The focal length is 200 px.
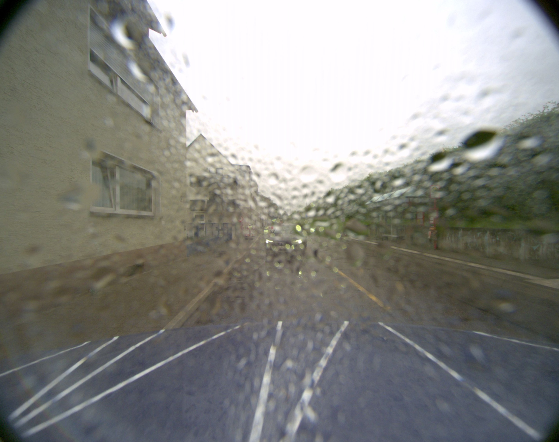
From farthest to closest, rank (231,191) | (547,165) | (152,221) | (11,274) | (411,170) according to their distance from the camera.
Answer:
(231,191)
(411,170)
(547,165)
(152,221)
(11,274)

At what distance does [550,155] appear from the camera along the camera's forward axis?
267 inches

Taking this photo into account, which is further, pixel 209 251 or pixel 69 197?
pixel 209 251

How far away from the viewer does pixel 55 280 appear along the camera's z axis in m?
3.35

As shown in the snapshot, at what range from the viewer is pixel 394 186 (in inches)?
616

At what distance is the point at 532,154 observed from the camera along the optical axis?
7.14 metres

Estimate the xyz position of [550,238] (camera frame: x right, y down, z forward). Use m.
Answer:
(7.39, 0.41, 5.38)

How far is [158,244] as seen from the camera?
6381 millimetres

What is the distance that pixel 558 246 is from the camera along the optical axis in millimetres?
5240

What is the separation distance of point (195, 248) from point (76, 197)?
20.0 feet

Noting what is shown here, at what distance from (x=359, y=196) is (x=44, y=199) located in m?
21.8

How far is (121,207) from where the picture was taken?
5551 mm

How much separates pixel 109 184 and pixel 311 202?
45.8 meters

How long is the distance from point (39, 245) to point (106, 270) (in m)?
1.40

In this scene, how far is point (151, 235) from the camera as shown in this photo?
19.8 feet

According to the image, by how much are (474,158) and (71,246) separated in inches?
578

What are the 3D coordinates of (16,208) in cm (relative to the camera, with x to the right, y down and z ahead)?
(-387, -22, 288)

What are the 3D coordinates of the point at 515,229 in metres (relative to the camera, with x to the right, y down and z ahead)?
(8.43, 0.22, 7.03)

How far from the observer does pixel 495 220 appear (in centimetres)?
899

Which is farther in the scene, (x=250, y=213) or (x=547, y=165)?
(x=250, y=213)

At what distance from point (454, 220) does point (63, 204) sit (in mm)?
15594

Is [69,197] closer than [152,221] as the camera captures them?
Yes

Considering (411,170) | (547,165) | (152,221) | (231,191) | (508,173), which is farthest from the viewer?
(231,191)
